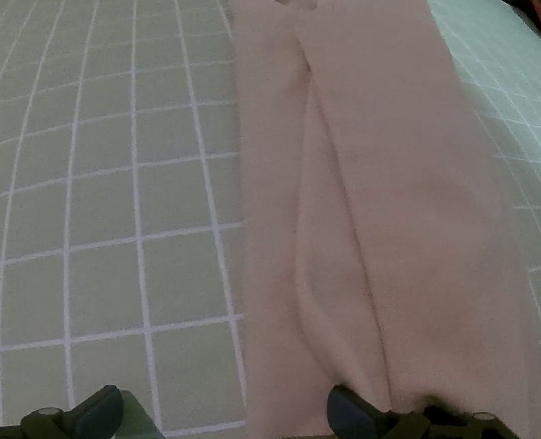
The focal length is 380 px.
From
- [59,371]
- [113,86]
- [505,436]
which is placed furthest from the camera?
[113,86]

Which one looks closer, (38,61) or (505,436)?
(505,436)

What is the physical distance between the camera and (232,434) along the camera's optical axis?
0.10m

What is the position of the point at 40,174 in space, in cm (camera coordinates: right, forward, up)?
(-10.3, 15.0, 2.5)

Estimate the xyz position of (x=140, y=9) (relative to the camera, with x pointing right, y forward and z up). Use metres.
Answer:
(-0.088, 0.241, 0.163)

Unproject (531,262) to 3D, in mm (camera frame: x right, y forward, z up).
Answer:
(143, 171, -15)

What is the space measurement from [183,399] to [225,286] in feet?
0.14

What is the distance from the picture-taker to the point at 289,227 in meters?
0.14

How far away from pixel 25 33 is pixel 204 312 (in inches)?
10.27

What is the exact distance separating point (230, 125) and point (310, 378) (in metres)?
0.12

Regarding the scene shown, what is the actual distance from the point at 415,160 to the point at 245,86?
0.09 m

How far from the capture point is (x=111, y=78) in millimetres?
191

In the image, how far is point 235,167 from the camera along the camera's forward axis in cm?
16.3

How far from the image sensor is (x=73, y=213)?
141 mm

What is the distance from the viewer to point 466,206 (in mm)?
160

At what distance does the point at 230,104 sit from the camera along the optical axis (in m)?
0.19

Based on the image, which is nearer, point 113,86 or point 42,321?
point 42,321

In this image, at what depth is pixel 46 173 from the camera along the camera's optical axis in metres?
0.15

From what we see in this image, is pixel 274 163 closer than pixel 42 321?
No

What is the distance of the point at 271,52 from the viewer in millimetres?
214

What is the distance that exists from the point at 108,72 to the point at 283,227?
141 mm

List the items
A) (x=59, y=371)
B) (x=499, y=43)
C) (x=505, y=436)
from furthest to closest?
1. (x=499, y=43)
2. (x=59, y=371)
3. (x=505, y=436)

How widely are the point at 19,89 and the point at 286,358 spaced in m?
0.21
